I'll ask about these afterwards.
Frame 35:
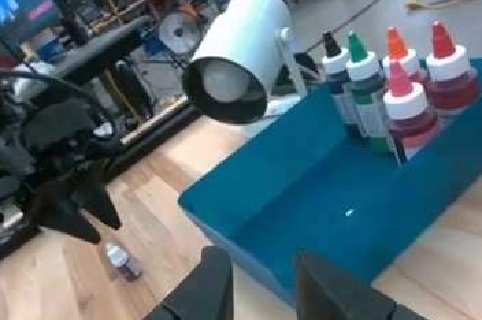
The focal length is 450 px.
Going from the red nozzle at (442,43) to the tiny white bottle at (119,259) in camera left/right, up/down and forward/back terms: 10.5 in to the left, 7.1 in down and 5.8 in forward.
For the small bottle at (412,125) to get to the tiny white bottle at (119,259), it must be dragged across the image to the left.
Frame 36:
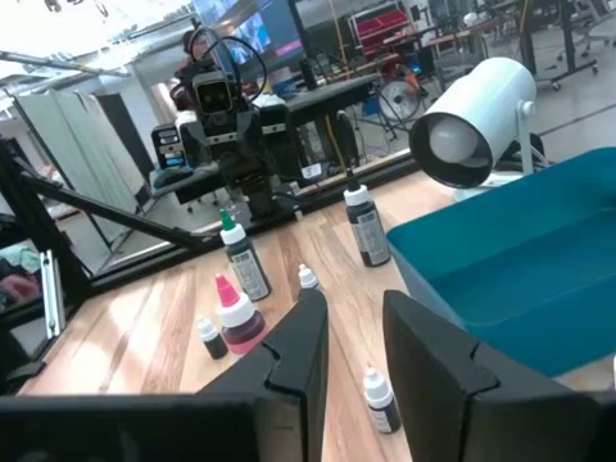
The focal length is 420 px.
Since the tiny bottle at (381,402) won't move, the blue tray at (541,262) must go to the left in the image to meet it.
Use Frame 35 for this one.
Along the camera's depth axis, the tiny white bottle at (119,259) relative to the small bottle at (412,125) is farther.
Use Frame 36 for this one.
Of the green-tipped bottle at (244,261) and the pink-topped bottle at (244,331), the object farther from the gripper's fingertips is the green-tipped bottle.
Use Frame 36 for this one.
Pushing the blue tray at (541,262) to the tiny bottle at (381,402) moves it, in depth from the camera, closer
